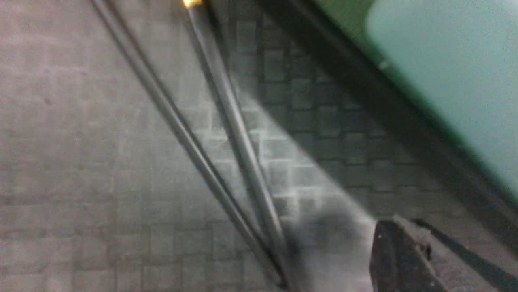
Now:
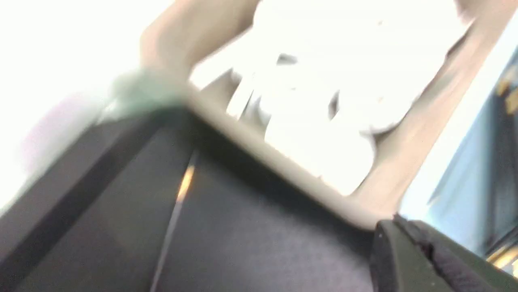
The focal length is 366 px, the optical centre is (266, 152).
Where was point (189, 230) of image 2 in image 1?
out of view
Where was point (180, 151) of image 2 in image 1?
out of view
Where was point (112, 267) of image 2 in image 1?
out of view
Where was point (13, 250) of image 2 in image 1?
out of view
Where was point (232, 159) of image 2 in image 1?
out of view
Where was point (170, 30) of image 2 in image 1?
out of view
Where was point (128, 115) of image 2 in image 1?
out of view
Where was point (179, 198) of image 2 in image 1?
out of view
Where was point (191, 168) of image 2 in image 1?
out of view
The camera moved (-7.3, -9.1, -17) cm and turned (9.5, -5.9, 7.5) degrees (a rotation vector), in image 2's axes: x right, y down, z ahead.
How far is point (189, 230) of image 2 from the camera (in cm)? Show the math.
Same point in image 1: out of view, so can't triangulate
Depth ≈ 31.0 cm
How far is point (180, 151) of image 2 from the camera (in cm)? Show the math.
Same point in image 1: out of view, so can't triangulate
Depth ≈ 32.9 cm
